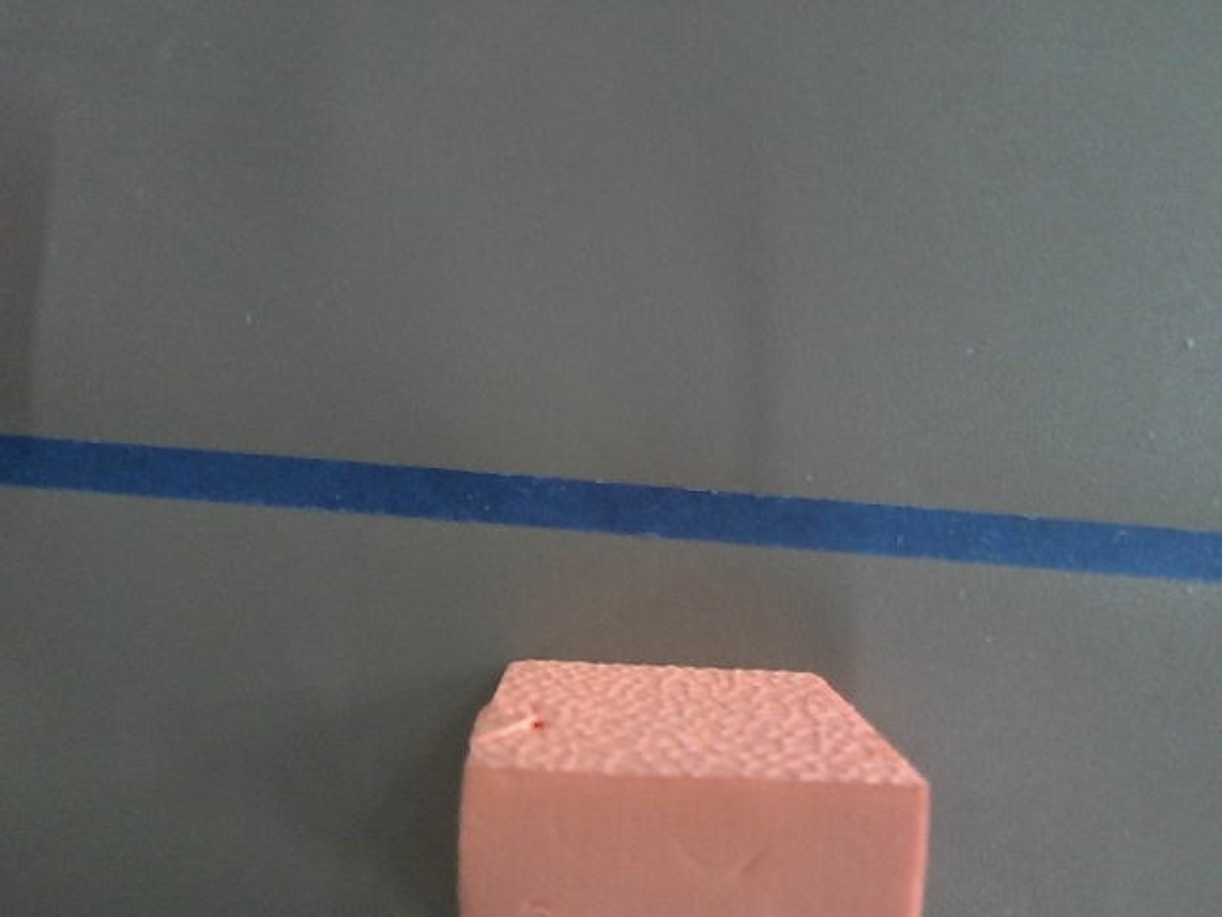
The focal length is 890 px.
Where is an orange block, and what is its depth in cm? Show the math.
Pixel: (634, 791)
Edges: (464, 789), (927, 789)
Size in the image = 927 - 464 = 463 px
True size: about 5.8 cm
Depth = focal length * true size / size in the image = 890 * 5.8 / 463 = 11.1 cm
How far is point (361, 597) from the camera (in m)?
0.170
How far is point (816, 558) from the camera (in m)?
0.171
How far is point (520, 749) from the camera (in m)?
0.118
